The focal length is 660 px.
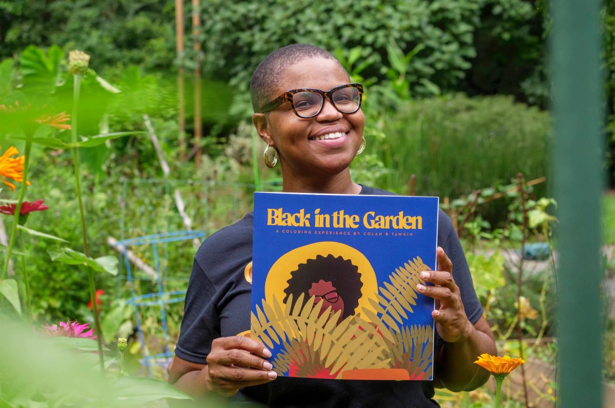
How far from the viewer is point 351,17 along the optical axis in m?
7.45

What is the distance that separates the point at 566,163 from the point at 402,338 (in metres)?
0.88

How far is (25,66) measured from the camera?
7.80ft

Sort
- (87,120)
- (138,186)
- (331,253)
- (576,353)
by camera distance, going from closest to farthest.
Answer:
(576,353), (87,120), (331,253), (138,186)

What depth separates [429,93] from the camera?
24.8 feet

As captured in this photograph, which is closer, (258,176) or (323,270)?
(323,270)

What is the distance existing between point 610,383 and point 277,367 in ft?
3.68

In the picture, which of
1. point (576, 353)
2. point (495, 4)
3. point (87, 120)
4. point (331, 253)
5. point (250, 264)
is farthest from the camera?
point (495, 4)

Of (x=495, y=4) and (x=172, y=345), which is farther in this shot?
(x=495, y=4)

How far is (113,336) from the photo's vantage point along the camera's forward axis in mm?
2975

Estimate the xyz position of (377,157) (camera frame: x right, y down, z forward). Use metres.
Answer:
(0.44, -0.29, 4.13)

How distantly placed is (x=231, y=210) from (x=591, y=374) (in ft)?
13.3

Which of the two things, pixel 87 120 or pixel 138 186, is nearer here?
pixel 87 120

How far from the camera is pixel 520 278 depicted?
236 centimetres

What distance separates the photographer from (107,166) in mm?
3986

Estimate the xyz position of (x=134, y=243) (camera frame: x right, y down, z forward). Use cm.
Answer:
(-88, 20, 338)

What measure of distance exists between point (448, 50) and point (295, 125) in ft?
21.8

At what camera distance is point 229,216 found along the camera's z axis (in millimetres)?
4191

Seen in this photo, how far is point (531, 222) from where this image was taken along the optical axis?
2.67 meters

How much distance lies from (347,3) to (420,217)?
6.75 meters

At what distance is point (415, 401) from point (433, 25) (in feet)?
23.6

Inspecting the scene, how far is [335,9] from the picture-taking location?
24.6 ft

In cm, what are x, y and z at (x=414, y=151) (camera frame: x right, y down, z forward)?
(76, -37, 473)
